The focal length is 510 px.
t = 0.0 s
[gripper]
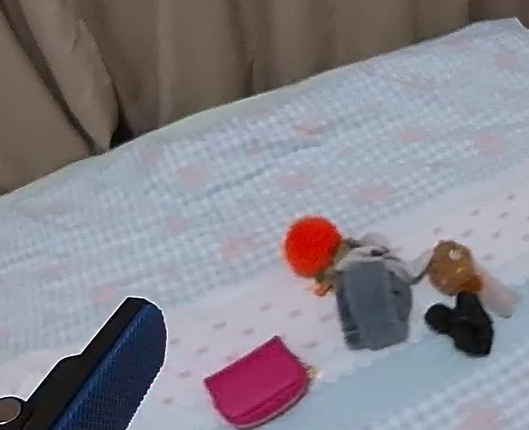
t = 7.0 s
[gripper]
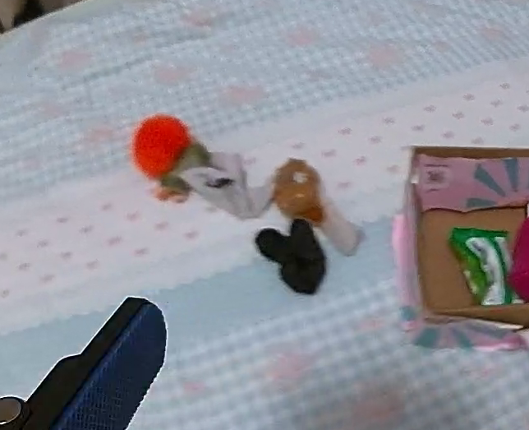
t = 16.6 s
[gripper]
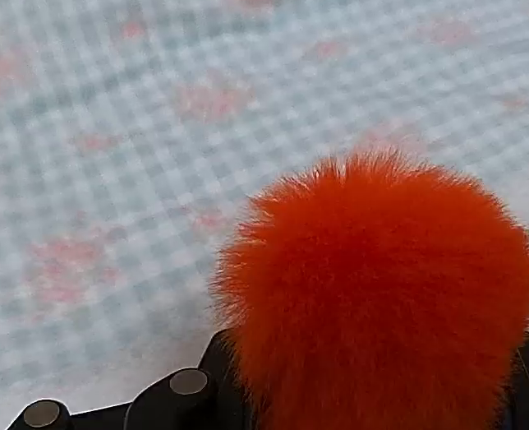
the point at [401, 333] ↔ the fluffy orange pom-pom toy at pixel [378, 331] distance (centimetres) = 0.4
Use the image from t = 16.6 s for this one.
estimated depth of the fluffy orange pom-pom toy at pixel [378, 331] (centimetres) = 7.6
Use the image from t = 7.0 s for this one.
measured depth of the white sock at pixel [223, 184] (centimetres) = 57.0
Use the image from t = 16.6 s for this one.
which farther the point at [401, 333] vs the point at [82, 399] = point at [82, 399]
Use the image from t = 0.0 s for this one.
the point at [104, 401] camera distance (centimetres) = 9.0
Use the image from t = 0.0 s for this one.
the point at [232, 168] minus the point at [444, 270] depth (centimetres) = 23.4
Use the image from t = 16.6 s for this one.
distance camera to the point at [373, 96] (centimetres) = 32.4
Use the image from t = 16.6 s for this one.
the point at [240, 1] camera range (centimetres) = 35.8
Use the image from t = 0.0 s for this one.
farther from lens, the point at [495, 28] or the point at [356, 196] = point at [495, 28]
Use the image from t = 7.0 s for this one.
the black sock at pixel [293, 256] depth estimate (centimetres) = 51.0
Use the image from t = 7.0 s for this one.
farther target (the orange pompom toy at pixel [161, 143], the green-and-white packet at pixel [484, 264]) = orange pompom toy
